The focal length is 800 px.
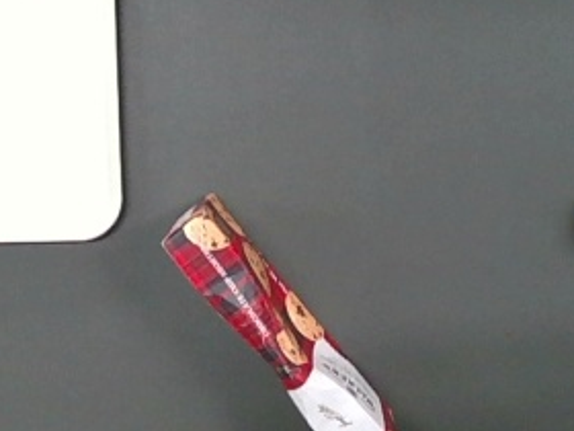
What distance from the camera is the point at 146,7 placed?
23.68 inches

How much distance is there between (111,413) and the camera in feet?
2.08

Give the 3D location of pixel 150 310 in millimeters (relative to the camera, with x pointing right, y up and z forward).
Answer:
(-108, -75, 627)

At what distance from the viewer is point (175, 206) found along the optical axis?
2.027 feet

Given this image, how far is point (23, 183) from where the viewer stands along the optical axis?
0.61 meters

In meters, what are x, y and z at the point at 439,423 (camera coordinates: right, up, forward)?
(0.123, -0.168, 0.649)

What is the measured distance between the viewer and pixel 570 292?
2.109 feet

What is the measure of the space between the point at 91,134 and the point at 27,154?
0.05 meters

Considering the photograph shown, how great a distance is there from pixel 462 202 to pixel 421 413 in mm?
173

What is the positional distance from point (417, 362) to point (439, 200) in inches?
5.15

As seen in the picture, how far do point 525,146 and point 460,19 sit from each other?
0.11m

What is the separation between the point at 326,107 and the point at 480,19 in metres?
0.14

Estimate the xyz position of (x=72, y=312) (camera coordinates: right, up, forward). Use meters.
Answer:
(-0.170, -0.077, 0.623)

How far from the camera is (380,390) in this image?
25.27 inches

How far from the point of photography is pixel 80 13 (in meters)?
0.60

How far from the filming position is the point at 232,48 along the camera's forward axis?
0.61 meters

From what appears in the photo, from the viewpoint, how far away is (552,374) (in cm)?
64.9

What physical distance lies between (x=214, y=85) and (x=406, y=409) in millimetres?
300
